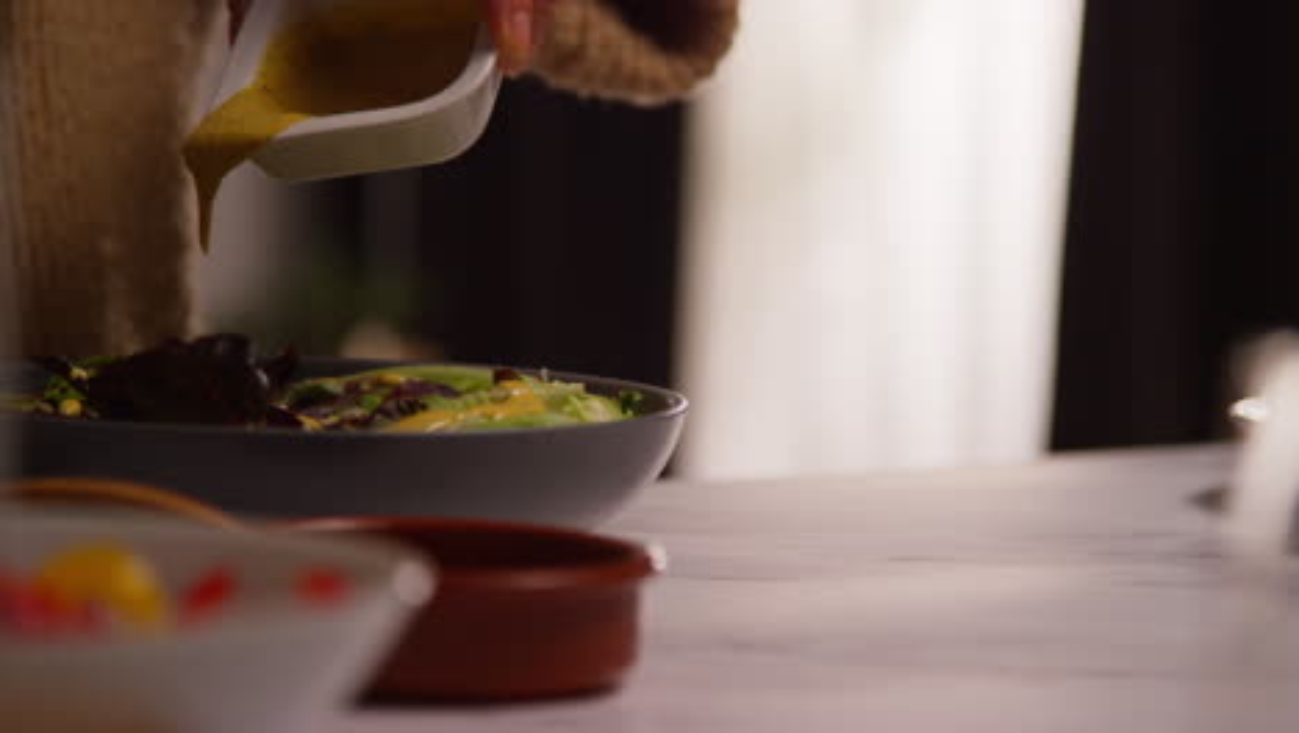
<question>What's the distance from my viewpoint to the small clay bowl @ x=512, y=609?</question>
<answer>About 87.9 centimeters.</answer>
